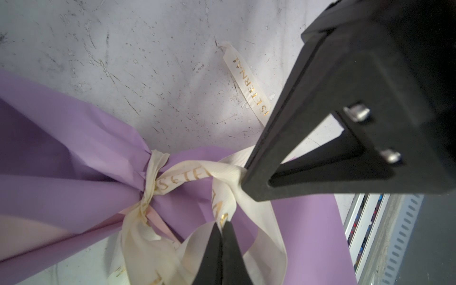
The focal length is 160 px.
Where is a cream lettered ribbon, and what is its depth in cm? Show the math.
Pixel: (257, 99)
Edges: (239, 87), (254, 78)
Size in pixels = sqrt((254 - 239)^2 + (87 - 78)^2) = 17 px
Actual size: about 2.3 cm
Depth = focal length * actual size / size in pixels = 160 * 2.3 / 17 = 21.6 cm
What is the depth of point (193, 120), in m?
0.186
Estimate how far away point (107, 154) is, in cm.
9.5
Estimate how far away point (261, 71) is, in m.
0.204
